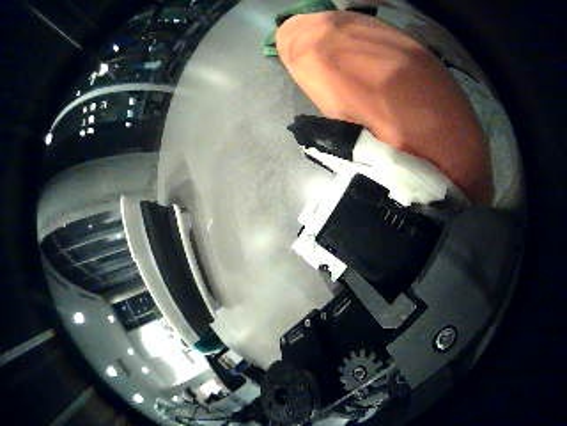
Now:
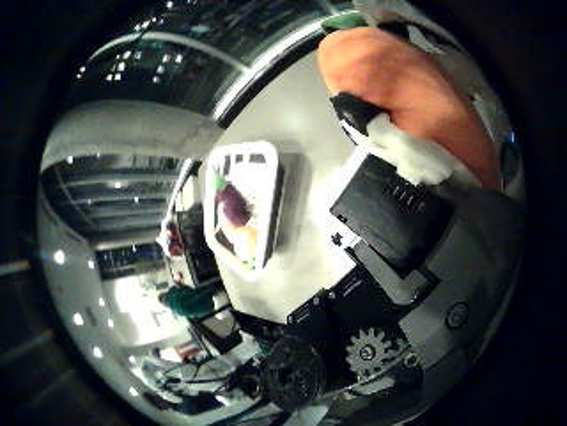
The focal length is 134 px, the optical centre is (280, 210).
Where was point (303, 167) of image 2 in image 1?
[195, 200]
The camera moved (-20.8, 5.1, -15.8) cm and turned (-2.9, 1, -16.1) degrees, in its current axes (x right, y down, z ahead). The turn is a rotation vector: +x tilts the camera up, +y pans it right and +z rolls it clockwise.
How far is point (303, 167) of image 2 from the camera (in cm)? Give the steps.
Match in image 1: (195, 200)
Lens distortion: too large to triangulate
Estimated depth: about 36.7 cm
